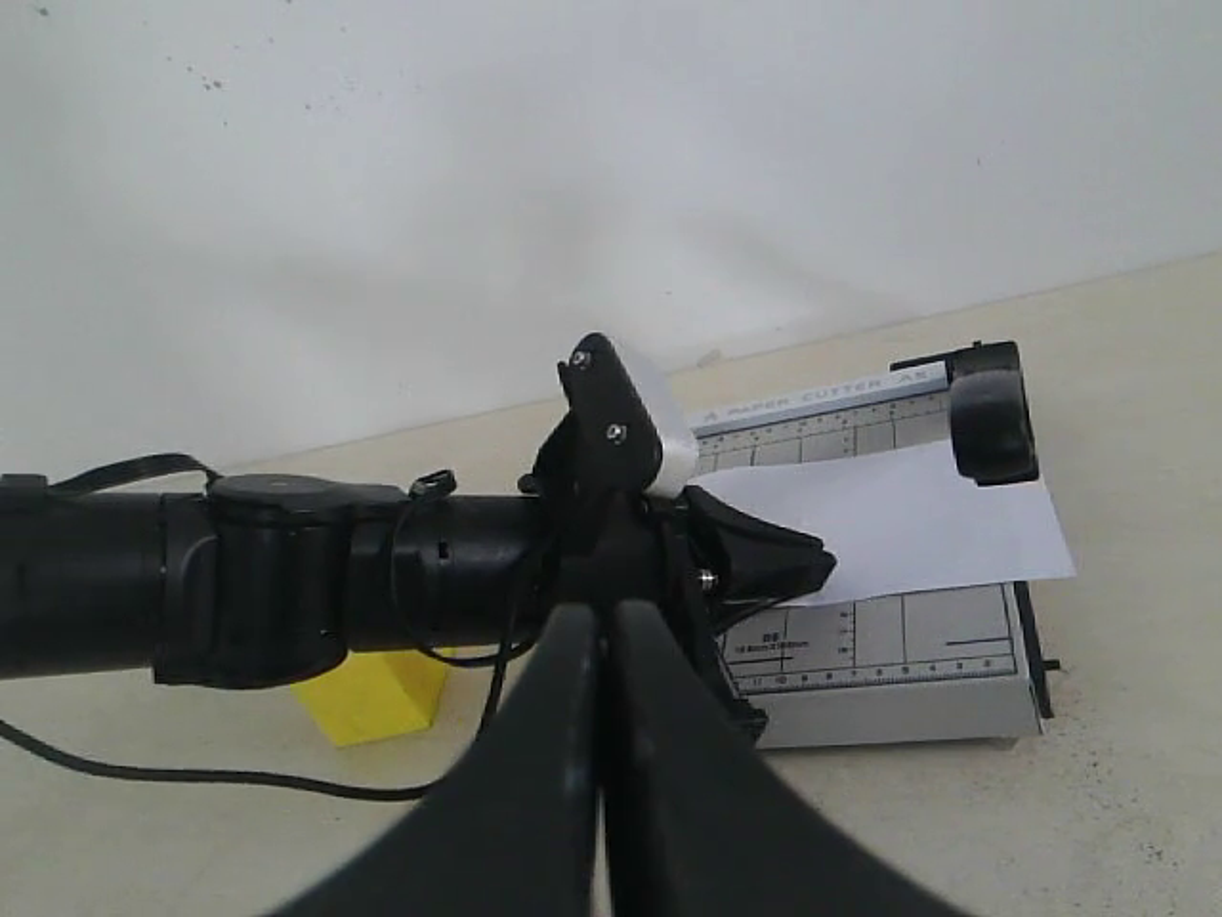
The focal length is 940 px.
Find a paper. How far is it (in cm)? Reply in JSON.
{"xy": [909, 526], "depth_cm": 43.3}
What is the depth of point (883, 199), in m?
0.62
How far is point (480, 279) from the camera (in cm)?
74.0
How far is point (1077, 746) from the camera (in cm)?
35.6
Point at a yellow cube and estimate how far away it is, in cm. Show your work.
Position in the image: (379, 696)
Endpoints: (306, 707), (441, 682)
Apparent size = sqrt((441 - 306)^2 + (707 - 682)^2) = 137 px
True size ≈ 7.1 cm
Depth = focal length * true size / apparent size = 940 * 7.1 / 137 = 48.7 cm
